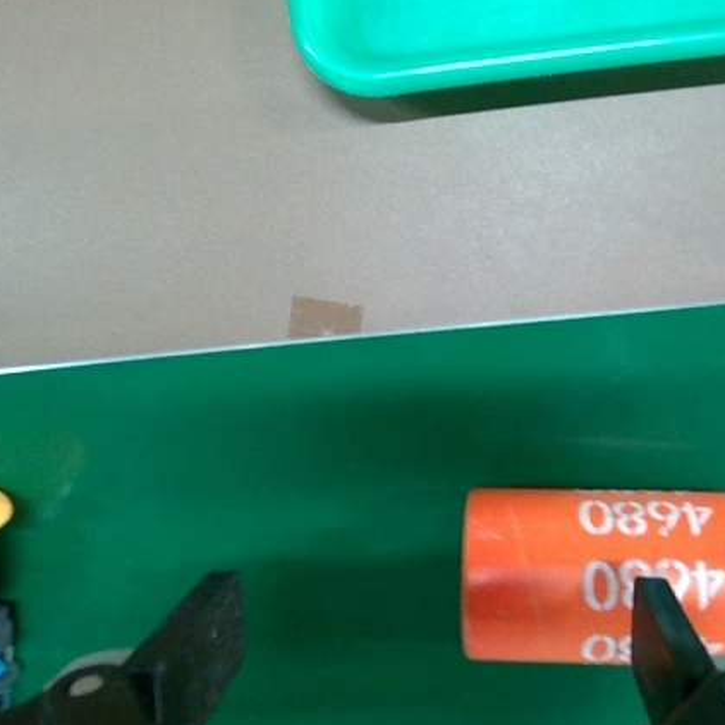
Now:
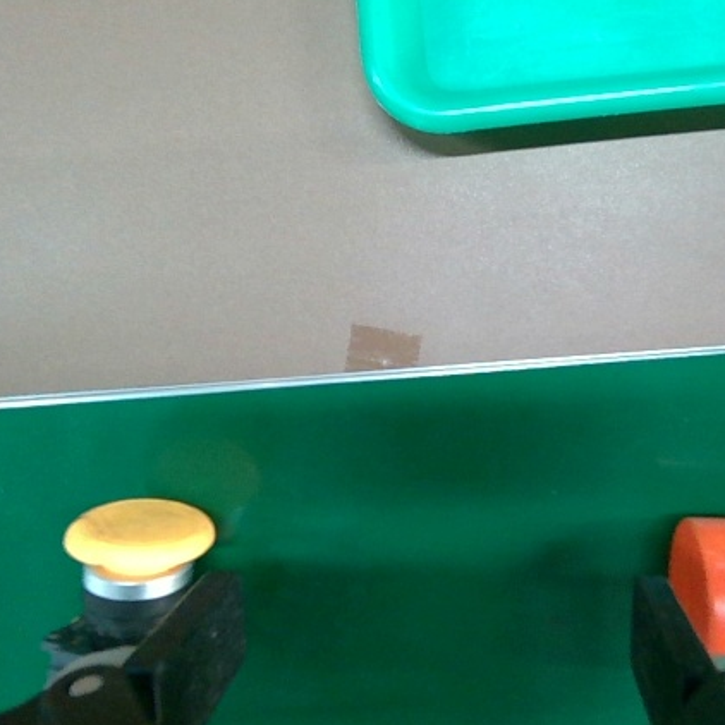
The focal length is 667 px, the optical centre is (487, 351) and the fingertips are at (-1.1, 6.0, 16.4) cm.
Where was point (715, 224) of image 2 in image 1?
[657, 187]
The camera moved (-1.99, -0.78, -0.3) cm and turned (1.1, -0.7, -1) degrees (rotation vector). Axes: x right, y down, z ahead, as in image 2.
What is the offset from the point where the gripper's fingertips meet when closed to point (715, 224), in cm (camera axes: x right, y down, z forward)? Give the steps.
In image 1: (657, 187)
Lens distortion: small
With the camera's turn undone = (657, 187) rotated by (-1.1, 0.7, 1) degrees = (668, 203)
Disparity in x = 668 - 715 = -47 px
Pixels from centre = 668 - 487 = 181 px
Depth = (focal length · move right - pixels from centre · move ahead) / disparity = (667 · (-1.99) - 181 · (-0.3)) / (-47) = (-1327.33 - (-54.3)) / (-47) = -1273.03 / (-47) = 27.1 cm
Right of the camera = (x - centre x) · depth / focal length = (715 - 487) · 27.1 / 667 = 9.3 cm
Down from the camera = (y - centre y) · depth / focal length = (224 - 351) · 27.1 / 667 = -5.2 cm
Offset = (right, down, depth) - fingertips = (9.3, -5.2, 27.1) - (-1.1, 6.0, 16.4) = (10.4, -11.2, 10.7) cm
Would the fingertips close on that exact spot? no
